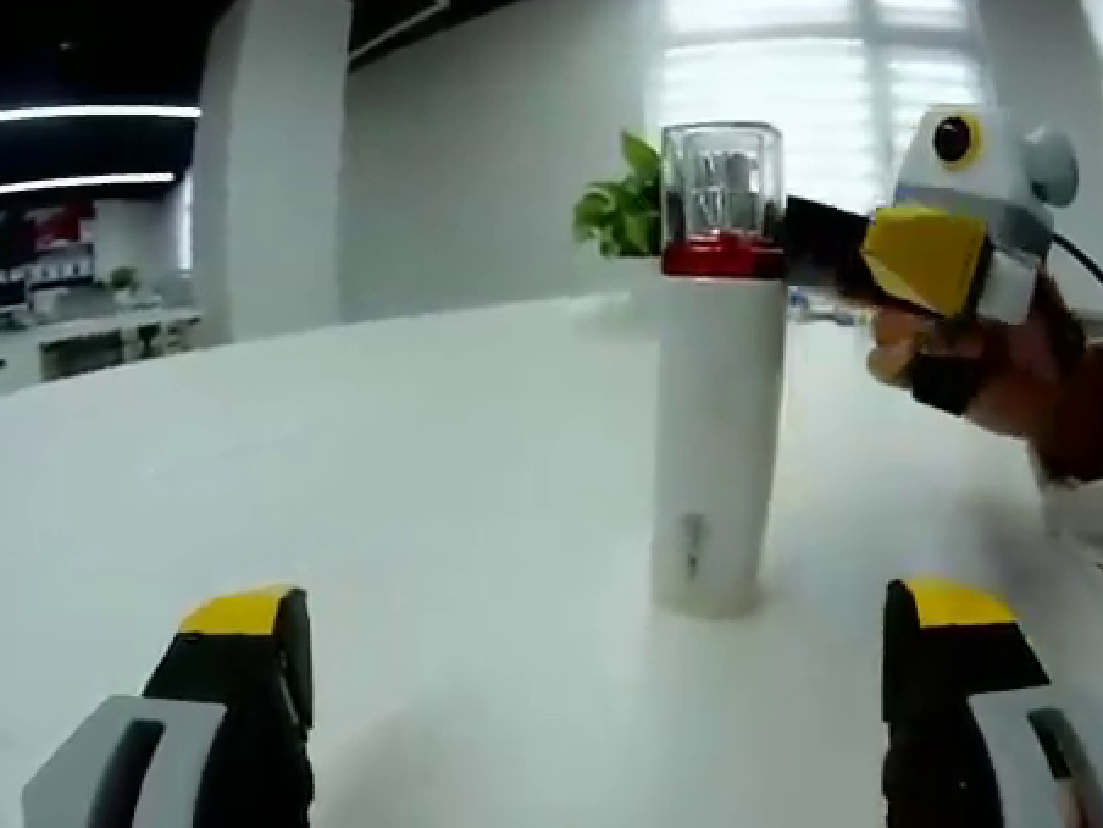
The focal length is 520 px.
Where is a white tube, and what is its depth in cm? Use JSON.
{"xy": [723, 326], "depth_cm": 15.0}
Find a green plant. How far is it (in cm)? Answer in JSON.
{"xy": [616, 213], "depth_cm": 103.9}
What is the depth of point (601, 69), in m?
2.594
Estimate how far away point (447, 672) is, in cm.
14.3
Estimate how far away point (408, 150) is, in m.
3.387
